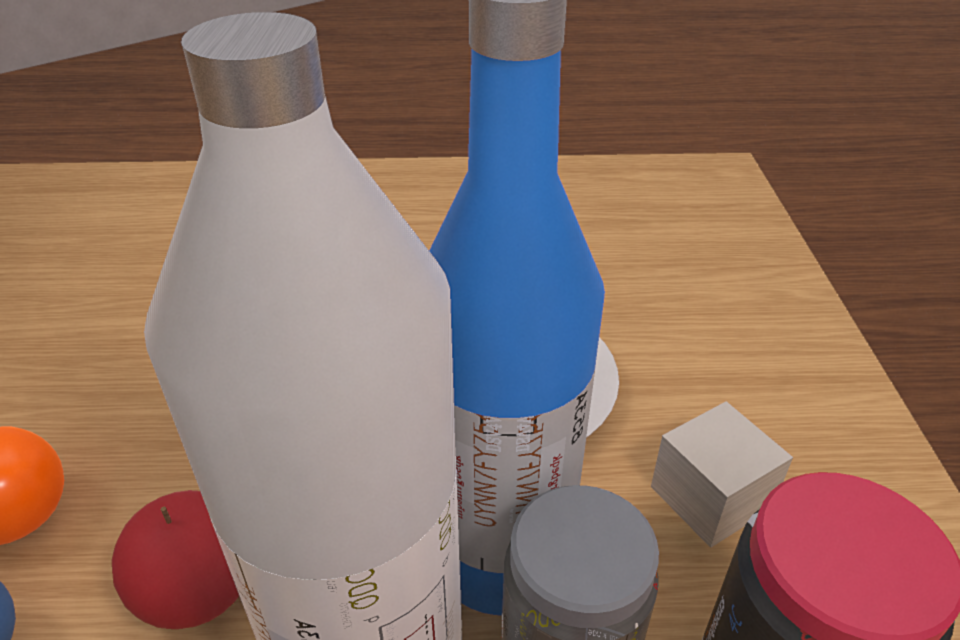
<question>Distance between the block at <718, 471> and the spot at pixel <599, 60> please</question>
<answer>About 2.476 m.</answer>
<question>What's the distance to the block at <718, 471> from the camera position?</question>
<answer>About 0.414 m.</answer>
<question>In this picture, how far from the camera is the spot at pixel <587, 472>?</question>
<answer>About 0.471 m.</answer>
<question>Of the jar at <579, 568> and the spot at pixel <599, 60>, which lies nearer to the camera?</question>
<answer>The jar at <579, 568>.</answer>
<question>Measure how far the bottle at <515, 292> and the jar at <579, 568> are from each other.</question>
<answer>About 0.109 m.</answer>
